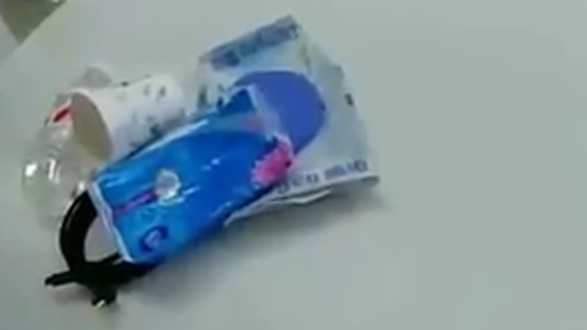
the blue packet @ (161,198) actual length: 5 inches.
